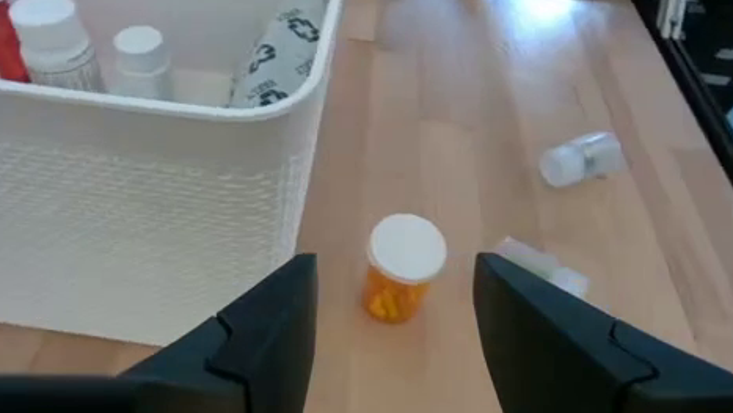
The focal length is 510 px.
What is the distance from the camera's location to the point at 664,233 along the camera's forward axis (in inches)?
17.12

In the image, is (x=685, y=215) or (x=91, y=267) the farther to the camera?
(x=685, y=215)

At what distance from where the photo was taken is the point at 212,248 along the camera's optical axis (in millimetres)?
196

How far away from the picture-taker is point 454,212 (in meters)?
0.41

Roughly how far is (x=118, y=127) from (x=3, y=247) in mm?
119

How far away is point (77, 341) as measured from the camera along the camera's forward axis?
0.989 feet

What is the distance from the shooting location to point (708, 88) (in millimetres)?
565

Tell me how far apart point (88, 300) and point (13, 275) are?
0.04m

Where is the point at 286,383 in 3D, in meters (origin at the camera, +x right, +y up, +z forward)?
(-0.013, -0.028, 0.080)

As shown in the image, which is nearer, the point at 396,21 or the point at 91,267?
the point at 91,267

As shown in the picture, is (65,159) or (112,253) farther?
(112,253)

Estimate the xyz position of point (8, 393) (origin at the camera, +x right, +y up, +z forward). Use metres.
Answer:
(-0.026, -0.013, 0.035)

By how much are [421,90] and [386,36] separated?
0.09 m

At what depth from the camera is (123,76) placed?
349 millimetres

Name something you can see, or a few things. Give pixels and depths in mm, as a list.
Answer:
- dotted packet (278, 43): 335 mm
- orange bottle (401, 267): 302 mm

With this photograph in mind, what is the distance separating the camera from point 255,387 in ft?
0.21

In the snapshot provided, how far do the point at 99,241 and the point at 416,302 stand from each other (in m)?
0.20

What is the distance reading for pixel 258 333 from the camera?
70mm
